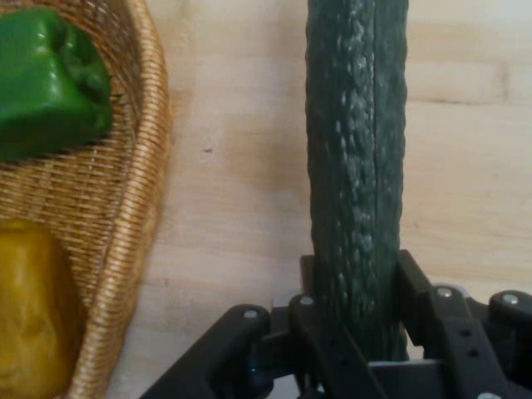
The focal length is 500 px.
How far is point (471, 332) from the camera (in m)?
0.111
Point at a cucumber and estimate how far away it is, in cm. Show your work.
Location: (355, 36)
Endpoints: (310, 180), (402, 180)
Span in the image = 402 - 310 = 92 px
Physical span ≈ 3.0 cm
Distance = focal length · physical span / span in the image = 500 · 3.0 / 92 = 16.3 cm
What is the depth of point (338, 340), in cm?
11.3
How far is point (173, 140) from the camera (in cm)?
29.6
